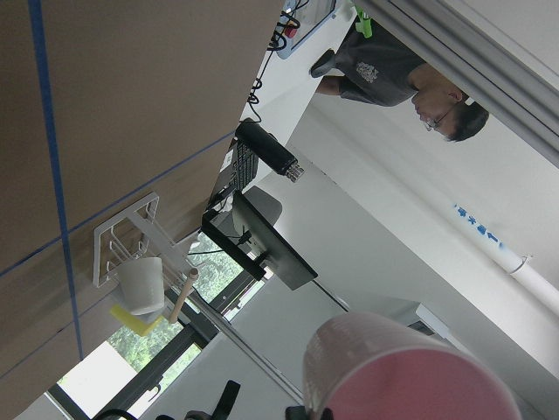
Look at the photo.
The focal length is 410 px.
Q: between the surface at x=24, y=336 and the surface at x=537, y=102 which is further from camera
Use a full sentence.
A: When the surface at x=24, y=336 and the surface at x=537, y=102 are compared by camera distance, the farther is the surface at x=24, y=336.
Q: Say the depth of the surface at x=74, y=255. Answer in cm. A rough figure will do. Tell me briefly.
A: The surface at x=74, y=255 sits 68cm from the camera.
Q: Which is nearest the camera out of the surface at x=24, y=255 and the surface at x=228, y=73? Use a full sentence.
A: Of the surface at x=24, y=255 and the surface at x=228, y=73, the lower depth value goes to the surface at x=24, y=255.
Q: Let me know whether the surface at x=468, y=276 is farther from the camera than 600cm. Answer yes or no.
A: no
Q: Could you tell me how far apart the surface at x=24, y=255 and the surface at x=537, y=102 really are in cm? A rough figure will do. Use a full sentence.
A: In the real scene, the surface at x=24, y=255 and the surface at x=537, y=102 are separated by 69cm, point to point.
